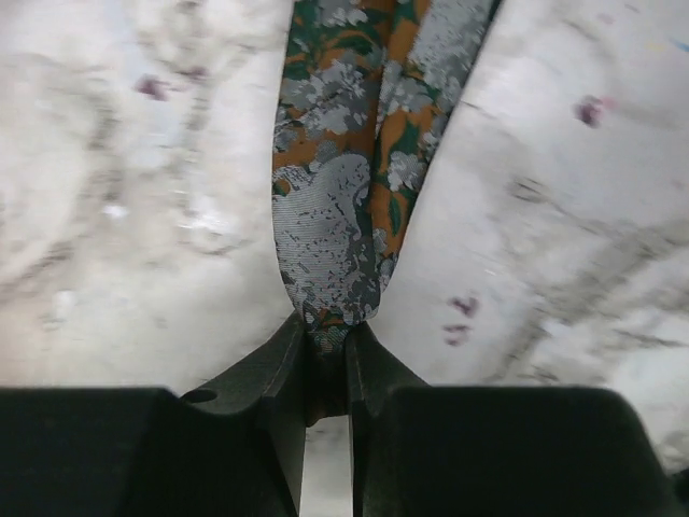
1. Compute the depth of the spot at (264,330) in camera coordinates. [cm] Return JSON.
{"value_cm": 15.9}
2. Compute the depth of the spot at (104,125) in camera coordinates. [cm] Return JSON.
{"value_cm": 14.9}
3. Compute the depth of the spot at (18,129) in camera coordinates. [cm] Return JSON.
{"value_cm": 15.0}
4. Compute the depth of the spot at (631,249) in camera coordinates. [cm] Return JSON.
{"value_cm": 15.1}
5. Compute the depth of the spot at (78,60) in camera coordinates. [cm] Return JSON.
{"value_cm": 14.6}
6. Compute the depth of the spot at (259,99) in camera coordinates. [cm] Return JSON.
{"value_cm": 14.6}
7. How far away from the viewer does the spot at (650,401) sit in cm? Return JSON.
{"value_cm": 15.9}
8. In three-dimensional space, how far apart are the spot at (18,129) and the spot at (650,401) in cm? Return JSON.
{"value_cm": 25.4}
